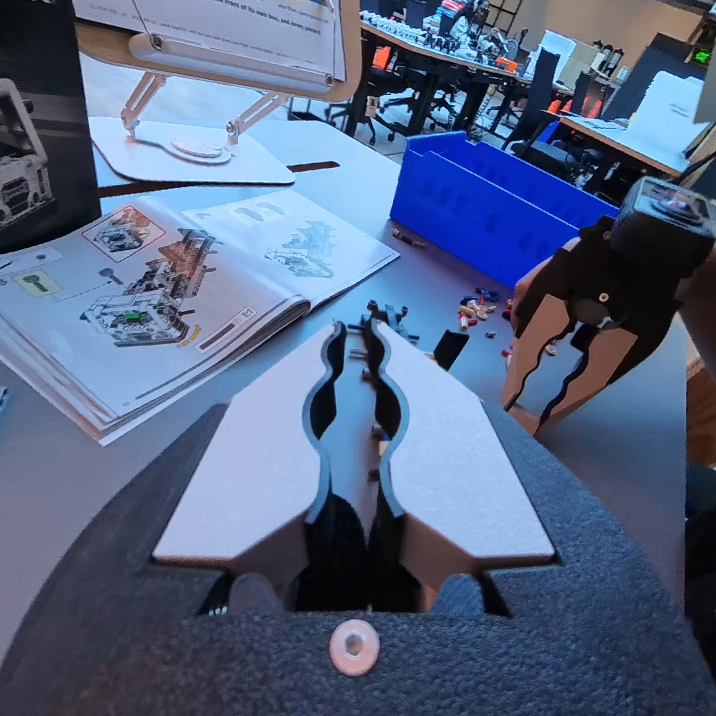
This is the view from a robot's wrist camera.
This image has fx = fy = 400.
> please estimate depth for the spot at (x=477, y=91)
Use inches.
I'd estimate 159.8 inches.
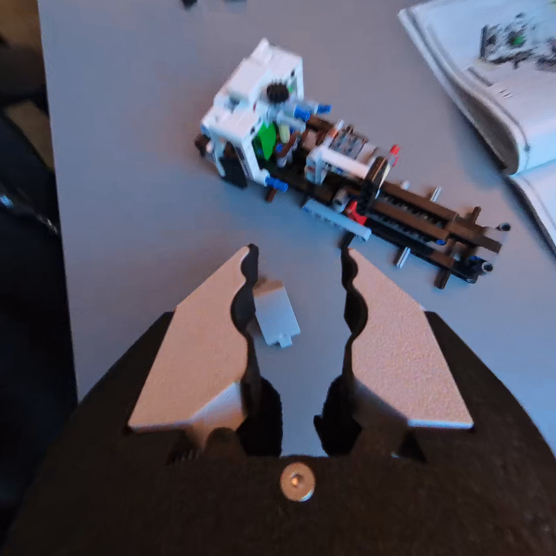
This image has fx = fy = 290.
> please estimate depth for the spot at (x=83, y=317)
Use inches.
I'd estimate 8.9 inches.
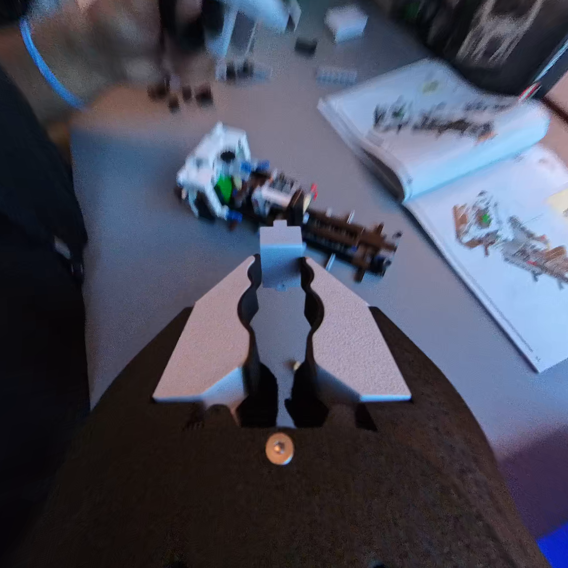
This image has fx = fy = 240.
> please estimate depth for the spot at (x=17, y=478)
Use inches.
I'd estimate 6.1 inches.
